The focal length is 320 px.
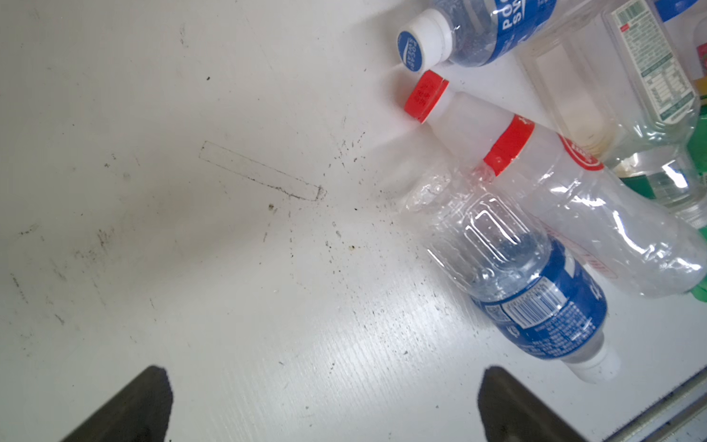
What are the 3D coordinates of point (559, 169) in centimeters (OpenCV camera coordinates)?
(12.3, -3.0, 20.1)

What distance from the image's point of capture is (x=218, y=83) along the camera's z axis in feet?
0.667

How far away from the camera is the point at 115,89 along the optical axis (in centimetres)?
18.9

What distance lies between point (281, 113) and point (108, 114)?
11.1 centimetres

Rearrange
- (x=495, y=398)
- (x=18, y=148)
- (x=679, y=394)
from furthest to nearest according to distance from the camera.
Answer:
(x=679, y=394)
(x=18, y=148)
(x=495, y=398)

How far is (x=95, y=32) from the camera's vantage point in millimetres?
186

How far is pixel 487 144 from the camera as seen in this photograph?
20.5cm

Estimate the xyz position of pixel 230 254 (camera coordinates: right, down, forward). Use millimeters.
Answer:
(-83, 21, 208)

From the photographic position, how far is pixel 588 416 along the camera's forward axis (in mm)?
269

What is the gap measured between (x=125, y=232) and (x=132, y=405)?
0.507ft

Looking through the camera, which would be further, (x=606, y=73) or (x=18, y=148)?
(x=606, y=73)

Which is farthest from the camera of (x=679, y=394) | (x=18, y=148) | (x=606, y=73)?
(x=679, y=394)

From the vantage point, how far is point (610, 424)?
27.4cm

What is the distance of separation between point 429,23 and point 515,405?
0.184 m

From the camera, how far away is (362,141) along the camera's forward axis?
226 mm

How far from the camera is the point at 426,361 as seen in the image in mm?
239

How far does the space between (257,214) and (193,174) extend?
0.160 ft

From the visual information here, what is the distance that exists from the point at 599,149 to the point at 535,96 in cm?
5.9

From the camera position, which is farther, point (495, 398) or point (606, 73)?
point (606, 73)

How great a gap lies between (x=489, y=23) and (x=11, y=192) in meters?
0.305

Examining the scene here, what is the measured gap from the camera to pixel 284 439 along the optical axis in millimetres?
218

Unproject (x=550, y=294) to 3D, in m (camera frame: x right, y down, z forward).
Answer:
(0.108, 0.037, 0.189)

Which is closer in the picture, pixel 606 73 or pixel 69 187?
pixel 69 187
